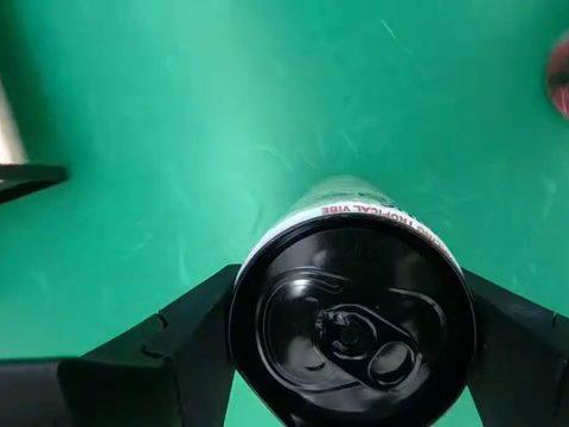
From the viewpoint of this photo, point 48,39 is 29.2 centimetres away.
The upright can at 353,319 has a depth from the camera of 8.3 centimetres.
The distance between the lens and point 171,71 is 28.1 centimetres.
